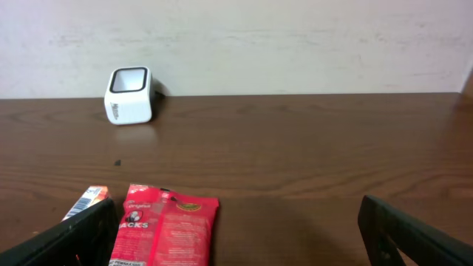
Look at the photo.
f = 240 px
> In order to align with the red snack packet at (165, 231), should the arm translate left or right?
Left.
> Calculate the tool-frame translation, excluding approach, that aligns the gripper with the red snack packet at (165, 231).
Left: 0.069 metres / down: 0.116 metres.
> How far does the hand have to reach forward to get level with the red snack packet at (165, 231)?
0.101 metres.
